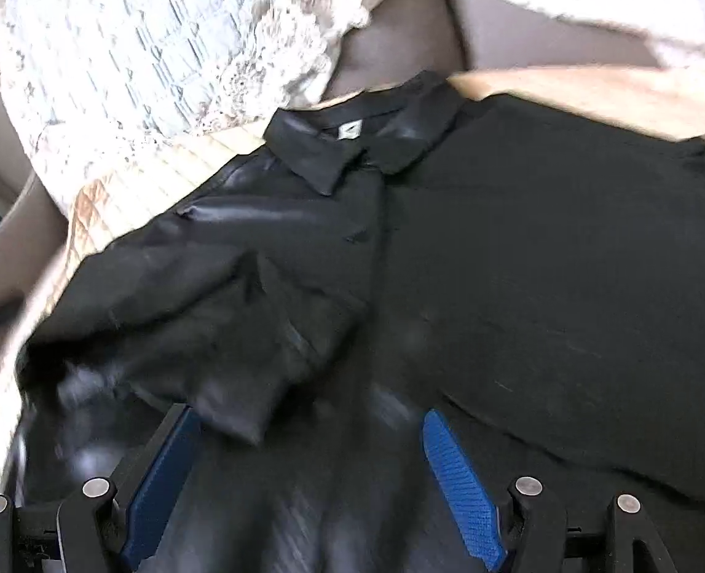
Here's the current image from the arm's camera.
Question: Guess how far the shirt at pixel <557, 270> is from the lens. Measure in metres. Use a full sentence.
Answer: As far as I can tell, the shirt at pixel <557, 270> is 0.182 m from the camera.

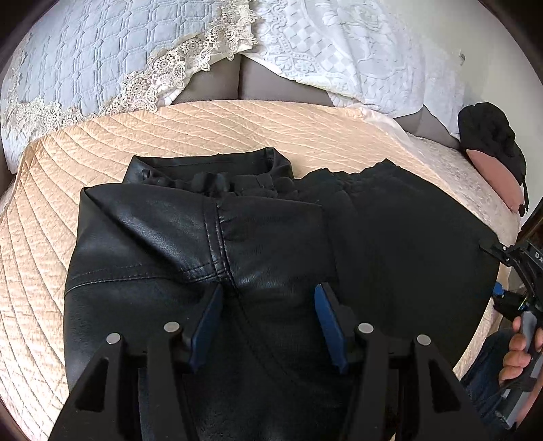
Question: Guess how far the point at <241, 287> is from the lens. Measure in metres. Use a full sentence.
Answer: As far as I can tell, the point at <241, 287> is 0.106 m from the camera.

